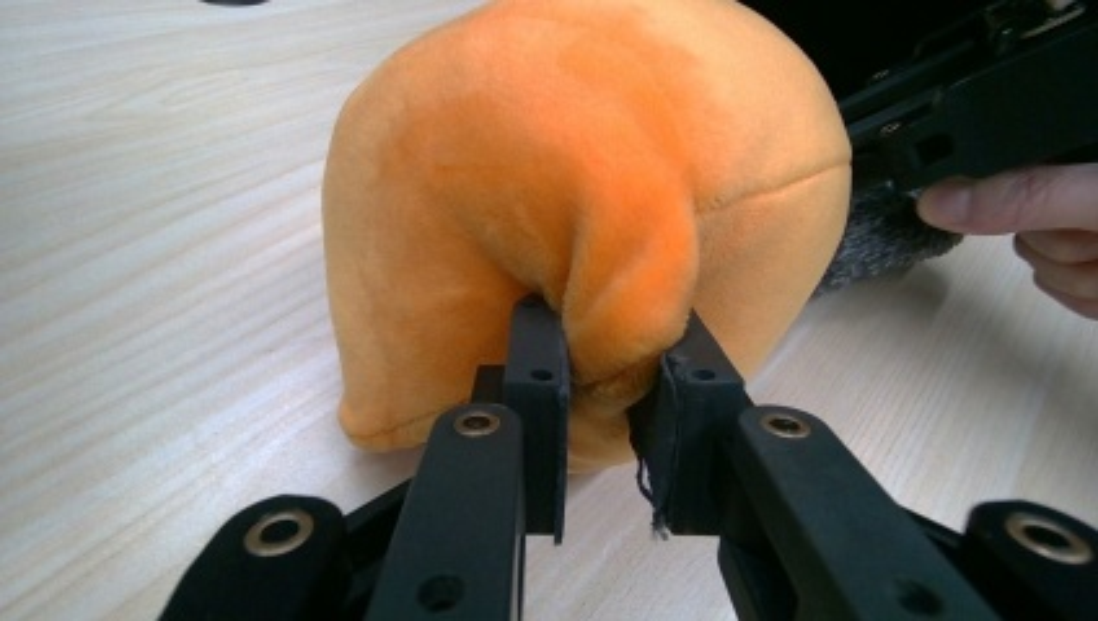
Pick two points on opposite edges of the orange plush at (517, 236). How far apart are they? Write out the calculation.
Physical size ≈ 10.6 cm
Opposite edges: (324, 236), (840, 236)
Size in the image = 840 − 324 = 516 px
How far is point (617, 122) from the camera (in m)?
0.097
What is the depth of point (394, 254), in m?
0.100
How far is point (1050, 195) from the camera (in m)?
0.160
